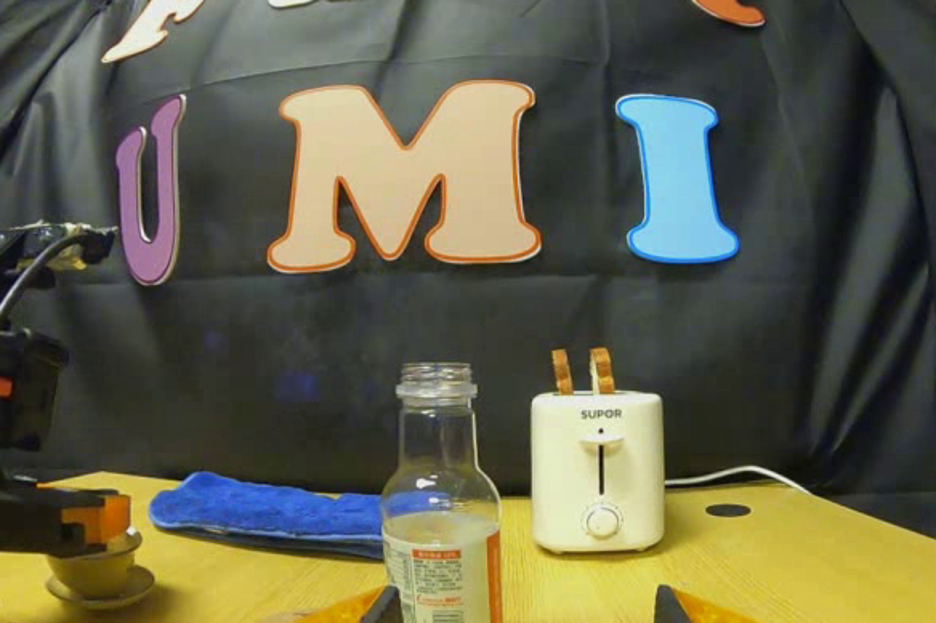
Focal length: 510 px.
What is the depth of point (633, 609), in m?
0.35
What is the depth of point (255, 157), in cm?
63.1
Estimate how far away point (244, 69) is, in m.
0.62
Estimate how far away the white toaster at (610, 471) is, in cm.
47.9
